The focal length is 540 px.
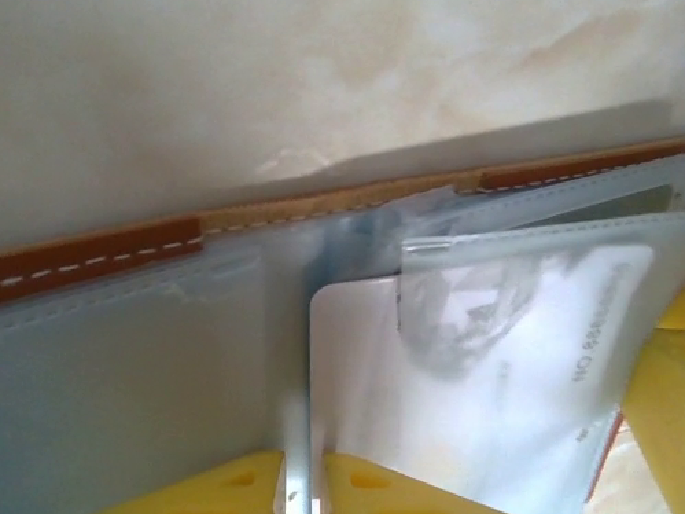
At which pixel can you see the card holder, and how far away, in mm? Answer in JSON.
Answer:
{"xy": [47, 265], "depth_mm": 62}

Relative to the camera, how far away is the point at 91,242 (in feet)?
0.207

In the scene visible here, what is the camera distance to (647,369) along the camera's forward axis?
104mm

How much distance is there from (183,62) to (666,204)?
9.1cm

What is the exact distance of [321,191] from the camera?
7.5 centimetres

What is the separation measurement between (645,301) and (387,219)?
0.173 ft

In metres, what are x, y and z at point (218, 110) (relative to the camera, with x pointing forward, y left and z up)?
(0.064, 0.015, 0.017)

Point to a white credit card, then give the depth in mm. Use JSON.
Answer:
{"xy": [472, 359], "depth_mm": 92}

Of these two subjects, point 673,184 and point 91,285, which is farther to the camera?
point 673,184

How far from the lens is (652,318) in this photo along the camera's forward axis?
0.103 meters

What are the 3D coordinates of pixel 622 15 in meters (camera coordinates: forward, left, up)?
(0.085, -0.041, 0.036)

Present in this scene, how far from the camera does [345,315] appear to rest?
80mm

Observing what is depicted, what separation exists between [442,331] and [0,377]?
0.207 feet

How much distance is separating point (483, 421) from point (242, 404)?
0.046 meters

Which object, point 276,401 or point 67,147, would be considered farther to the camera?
point 276,401

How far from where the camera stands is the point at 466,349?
0.295ft

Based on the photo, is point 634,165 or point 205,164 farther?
point 634,165

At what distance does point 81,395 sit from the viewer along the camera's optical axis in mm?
71

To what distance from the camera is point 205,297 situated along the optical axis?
0.073 metres
